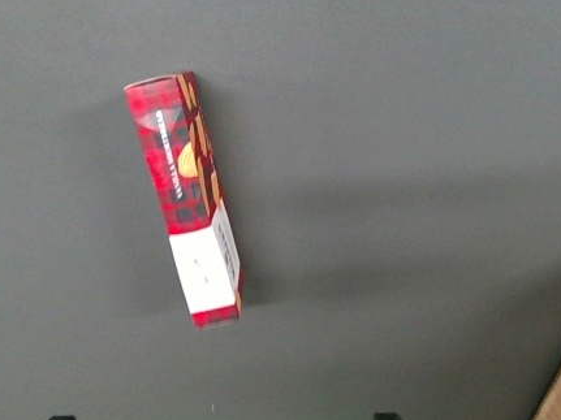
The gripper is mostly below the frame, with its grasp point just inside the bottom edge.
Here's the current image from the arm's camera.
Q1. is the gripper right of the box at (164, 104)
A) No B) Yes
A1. B)

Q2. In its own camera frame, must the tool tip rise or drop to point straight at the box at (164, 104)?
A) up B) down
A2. A)

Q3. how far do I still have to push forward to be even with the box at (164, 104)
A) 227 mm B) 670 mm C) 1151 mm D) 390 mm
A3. A)

